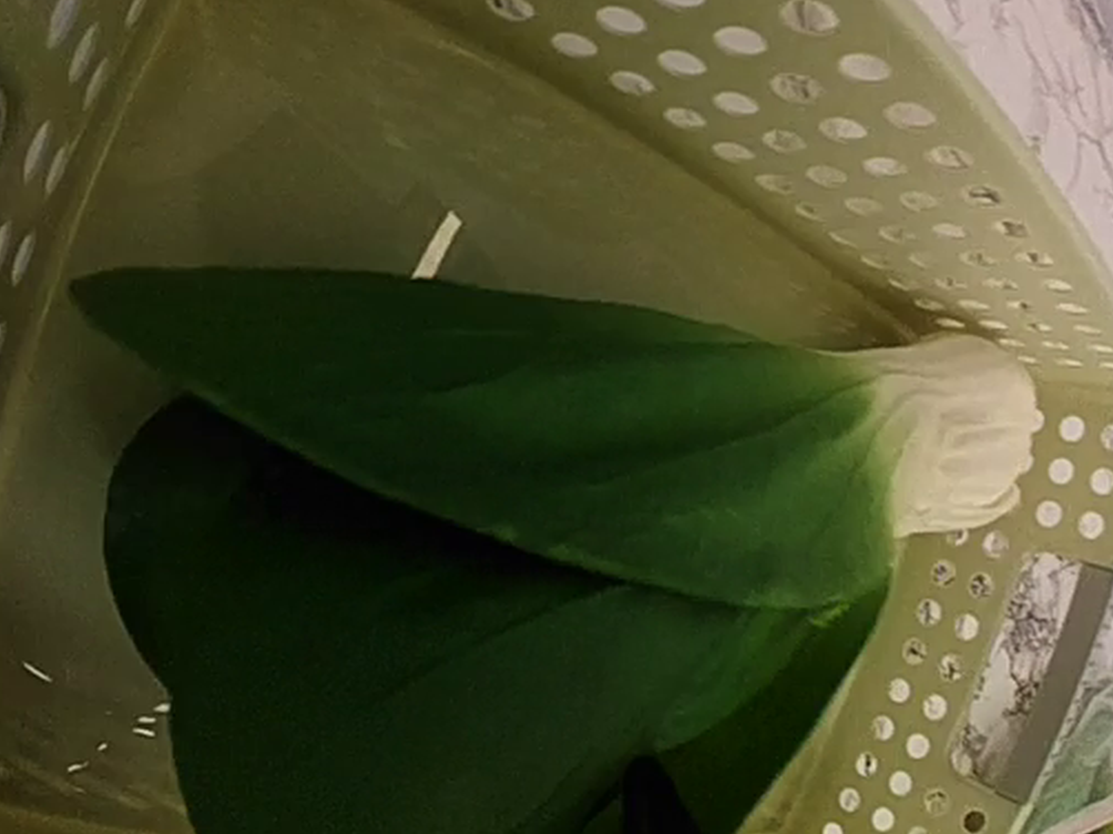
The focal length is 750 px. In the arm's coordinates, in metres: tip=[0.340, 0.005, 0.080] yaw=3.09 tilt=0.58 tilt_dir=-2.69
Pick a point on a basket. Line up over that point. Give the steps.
Basket: pixel (619, 76)
Where the gripper would land: (400, 602)
Gap right in the picture ≈ 0.043 m
Gap up in the picture ≈ 0.107 m
Picture right, in the arm's axes = (cos(yaw), sin(yaw)) = (cos(3.09), sin(3.09)) = (-0.999, 0.052)
Picture up, in the arm's axes = (-sin(yaw), cos(yaw)) = (-0.052, -0.999)
Move = gap right * picture right + gap up * picture up = 0.043 * (-0.999, 0.052) + 0.107 * (-0.052, -0.999) = (-0.049, -0.105) m
Target = tip + move = (0.340, 0.005) + (-0.049, -0.105) = (0.291, -0.100) m
Length of the move = sqrt((-0.049)^2 + (-0.105)^2) = 0.116 m
Lined up before the move (within 0.02 m)? 0.116 >= 0.02, so no
